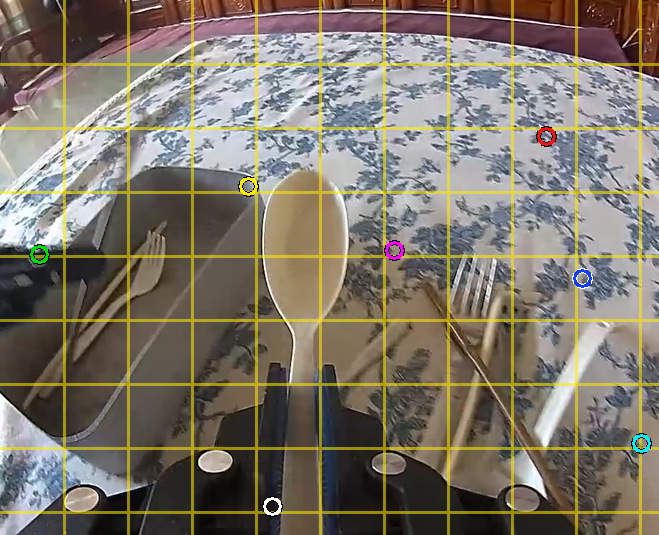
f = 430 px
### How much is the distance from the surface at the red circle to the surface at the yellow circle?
0.291 m or so.

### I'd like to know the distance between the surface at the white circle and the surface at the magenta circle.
My estimate is 0.237 m.

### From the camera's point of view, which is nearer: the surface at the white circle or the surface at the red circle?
It's the surface at the white circle.

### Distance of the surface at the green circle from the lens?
Close to 0.192 m.

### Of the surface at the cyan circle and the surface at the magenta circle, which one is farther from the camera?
The surface at the magenta circle, by depth.

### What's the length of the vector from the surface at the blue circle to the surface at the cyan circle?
~0.119 m

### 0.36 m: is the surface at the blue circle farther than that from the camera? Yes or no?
no

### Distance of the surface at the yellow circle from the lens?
0.287 m or so.

